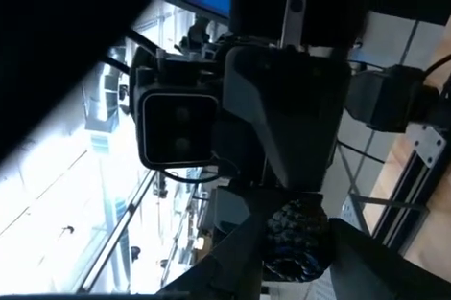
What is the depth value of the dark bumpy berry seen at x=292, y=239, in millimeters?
Roughly 89mm.

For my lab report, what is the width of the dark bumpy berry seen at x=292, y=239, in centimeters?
Roughly 1.9cm.

